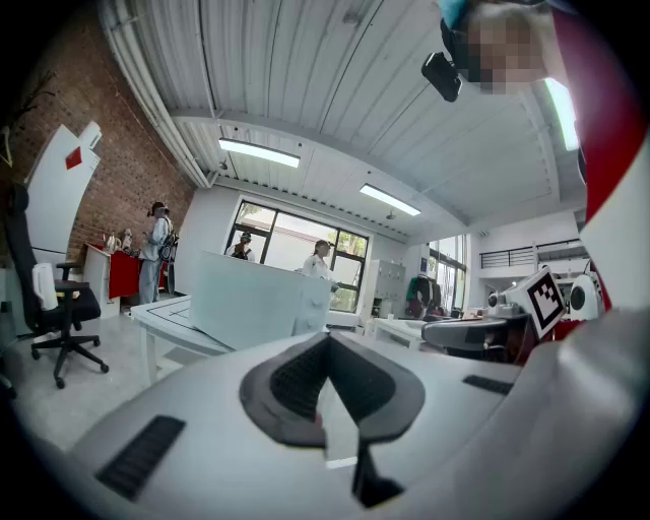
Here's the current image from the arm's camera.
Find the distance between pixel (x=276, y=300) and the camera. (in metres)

Approx. 0.343 metres

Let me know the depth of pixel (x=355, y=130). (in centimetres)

Approx. 151.4 centimetres

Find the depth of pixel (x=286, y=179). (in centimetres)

Approx. 274.4 centimetres

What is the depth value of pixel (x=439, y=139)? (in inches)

Approx. 50.5 inches

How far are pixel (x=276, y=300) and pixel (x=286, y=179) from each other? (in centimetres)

Approx. 300.3 centimetres

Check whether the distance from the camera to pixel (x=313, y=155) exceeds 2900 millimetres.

No

